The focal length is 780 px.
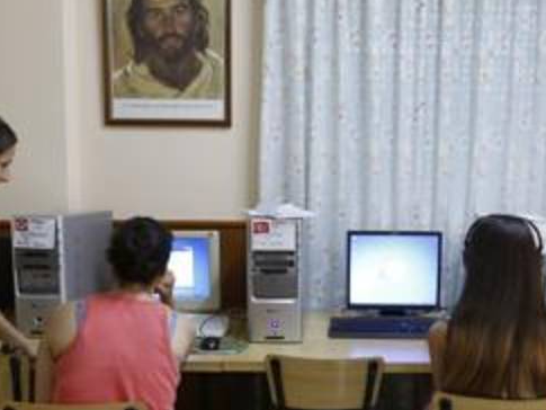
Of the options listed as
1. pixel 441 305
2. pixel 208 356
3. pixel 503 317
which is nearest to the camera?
pixel 503 317

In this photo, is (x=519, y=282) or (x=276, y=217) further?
(x=276, y=217)

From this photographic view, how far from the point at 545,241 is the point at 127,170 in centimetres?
176

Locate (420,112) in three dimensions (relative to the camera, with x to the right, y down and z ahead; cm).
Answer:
(62, -38, 330)

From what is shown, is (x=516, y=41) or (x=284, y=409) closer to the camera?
(x=284, y=409)

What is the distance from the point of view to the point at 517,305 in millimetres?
2095

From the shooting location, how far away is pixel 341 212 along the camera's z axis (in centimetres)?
331

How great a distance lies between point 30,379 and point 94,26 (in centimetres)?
158

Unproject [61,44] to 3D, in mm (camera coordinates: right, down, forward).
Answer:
(-843, -633, 3219)

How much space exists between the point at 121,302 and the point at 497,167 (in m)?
1.93

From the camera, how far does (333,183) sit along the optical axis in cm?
332

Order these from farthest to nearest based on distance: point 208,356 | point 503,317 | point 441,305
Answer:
point 441,305 > point 208,356 > point 503,317

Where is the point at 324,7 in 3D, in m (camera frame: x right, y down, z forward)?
(0.21, -0.80, 3.26)

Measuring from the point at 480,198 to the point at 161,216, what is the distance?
1.37 m

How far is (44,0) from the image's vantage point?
3.22 metres

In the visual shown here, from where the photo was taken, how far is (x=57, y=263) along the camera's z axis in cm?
274

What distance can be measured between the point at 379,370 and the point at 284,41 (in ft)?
5.00

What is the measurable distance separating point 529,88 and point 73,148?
192cm

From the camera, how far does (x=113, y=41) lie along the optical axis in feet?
10.9

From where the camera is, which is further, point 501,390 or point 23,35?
point 23,35

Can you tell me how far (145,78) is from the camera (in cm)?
334

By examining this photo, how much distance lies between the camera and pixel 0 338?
2307 millimetres

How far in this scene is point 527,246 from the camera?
2.09 metres
